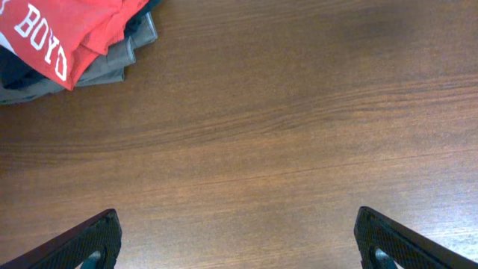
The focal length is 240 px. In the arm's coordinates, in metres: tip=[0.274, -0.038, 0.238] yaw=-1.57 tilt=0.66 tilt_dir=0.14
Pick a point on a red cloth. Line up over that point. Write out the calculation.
Red cloth: at (58, 32)
Spot straight below the gripper: (256, 193)
Gap right in the picture: about -0.259 m
Gap up in the picture: about 0.206 m
Picture right, in the arm's axes = (cos(yaw), sin(yaw)) = (cos(-1.57), sin(-1.57)) = (0.001, -1.000)
Picture up, in the arm's axes = (-sin(yaw), cos(yaw)) = (1.000, 0.001)
Move = gap right * picture right + gap up * picture up = -0.259 * (0.001, -1.000) + 0.206 * (1.000, 0.001) = (0.206, 0.259) m
New position = tip + move = (0.274, -0.038) + (0.206, 0.259) = (0.480, 0.221) m
Distance to move = sqrt(0.206^2 + 0.259^2) = 0.331 m
Lined up already (within 0.02 m)? 0.331 >= 0.02, so no
